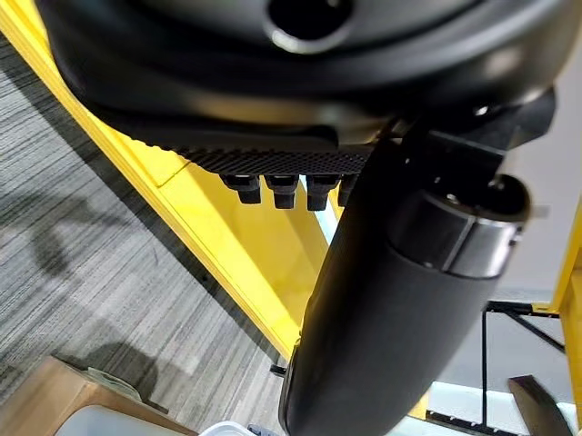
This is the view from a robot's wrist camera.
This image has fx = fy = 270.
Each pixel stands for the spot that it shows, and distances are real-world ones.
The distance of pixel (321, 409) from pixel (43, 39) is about 58.6 cm.
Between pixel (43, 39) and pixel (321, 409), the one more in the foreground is pixel (321, 409).
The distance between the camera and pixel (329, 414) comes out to 9.6 cm.
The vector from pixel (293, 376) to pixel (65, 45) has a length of 11.4 cm.
